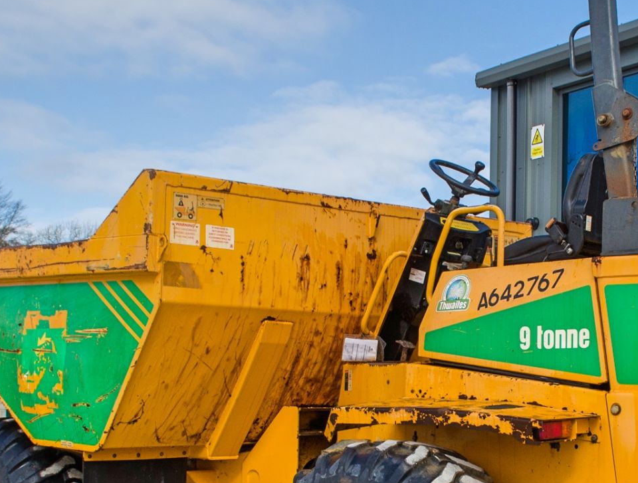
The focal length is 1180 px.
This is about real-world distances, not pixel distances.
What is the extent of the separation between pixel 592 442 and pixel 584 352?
1.19 ft

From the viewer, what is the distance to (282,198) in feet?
20.0

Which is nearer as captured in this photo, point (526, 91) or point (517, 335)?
point (517, 335)

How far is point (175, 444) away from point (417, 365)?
66.4 inches

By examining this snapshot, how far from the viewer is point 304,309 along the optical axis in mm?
6113

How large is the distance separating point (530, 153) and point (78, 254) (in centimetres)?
948

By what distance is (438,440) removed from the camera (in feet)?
17.5

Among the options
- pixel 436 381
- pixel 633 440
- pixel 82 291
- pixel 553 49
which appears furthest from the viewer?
pixel 553 49

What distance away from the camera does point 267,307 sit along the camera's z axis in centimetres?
601

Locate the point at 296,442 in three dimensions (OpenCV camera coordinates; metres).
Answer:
(-0.12, 1.06, 6.18)

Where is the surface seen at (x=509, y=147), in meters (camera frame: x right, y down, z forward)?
(2.43, -1.20, 15.02)

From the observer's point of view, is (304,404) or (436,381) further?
(304,404)

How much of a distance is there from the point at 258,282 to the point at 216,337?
0.35 meters

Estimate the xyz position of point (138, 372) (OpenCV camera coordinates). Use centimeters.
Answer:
(-91, 66, 598)

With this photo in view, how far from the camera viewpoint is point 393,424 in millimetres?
5336

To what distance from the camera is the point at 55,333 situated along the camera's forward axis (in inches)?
256

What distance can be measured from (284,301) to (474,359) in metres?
1.24

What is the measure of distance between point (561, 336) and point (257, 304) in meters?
1.75

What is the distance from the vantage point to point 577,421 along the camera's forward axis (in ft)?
15.1

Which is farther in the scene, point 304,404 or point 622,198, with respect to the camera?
point 304,404

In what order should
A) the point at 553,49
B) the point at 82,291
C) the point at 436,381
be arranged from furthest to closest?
the point at 553,49
the point at 82,291
the point at 436,381

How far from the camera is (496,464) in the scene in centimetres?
507

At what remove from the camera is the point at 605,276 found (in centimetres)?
469
